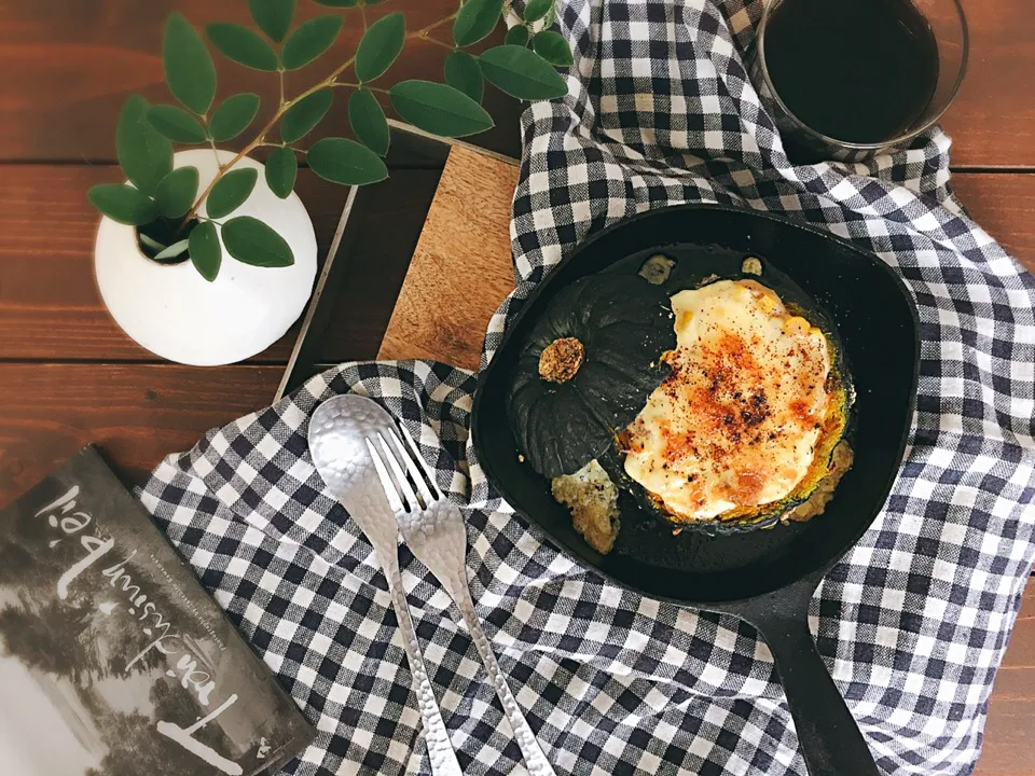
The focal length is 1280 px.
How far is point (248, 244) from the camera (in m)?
0.47
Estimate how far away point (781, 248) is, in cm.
57.0
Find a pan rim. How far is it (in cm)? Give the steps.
Position in the image: (743, 212)
Edge pixels: (481, 465), (918, 342)
Size in the image = √((918 − 481)² + (465 − 342)²) = 454 px
Actual size ≈ 19.2 cm
Distance = focal length × actual size ÷ size in the image = 1280 × 19.2 ÷ 454 = 54.1 cm
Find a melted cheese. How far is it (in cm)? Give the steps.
Position in the image: (731, 405)
Edge pixels: (688, 520), (774, 293)
Size in the image = √((774 − 688)² + (520 − 293)²) = 243 px
Actual size ≈ 10.2 cm
Distance = focal length × actual size ÷ size in the image = 1280 × 10.2 ÷ 243 = 53.7 cm
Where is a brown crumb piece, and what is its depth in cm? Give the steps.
Position in the image: (590, 504)
Edge pixels: (577, 471), (609, 551)
Size in the image = √((609 − 577)² + (551 − 471)²) = 86 px
Actual size ≈ 3.9 cm
Distance = focal length × actual size ÷ size in the image = 1280 × 3.9 ÷ 86 = 58.0 cm
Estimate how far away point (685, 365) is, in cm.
53.9
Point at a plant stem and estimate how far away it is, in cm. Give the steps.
Position in the image: (303, 95)
Edge pixels: (178, 231), (460, 0)
Size in the image = √((460 − 178)² + (231 − 0)²) = 365 px
Actual size ≈ 13.5 cm
Distance = focal length × actual size ÷ size in the image = 1280 × 13.5 ÷ 365 = 47.3 cm
